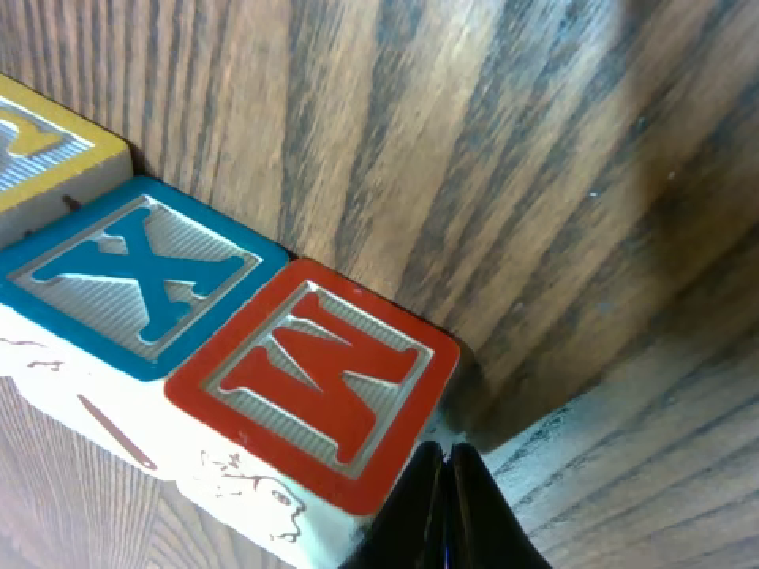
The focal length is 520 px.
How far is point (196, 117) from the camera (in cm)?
7.2
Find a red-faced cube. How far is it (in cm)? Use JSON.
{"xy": [313, 381], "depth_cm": 6.8}
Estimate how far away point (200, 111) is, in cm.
7.1
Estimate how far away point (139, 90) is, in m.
0.073
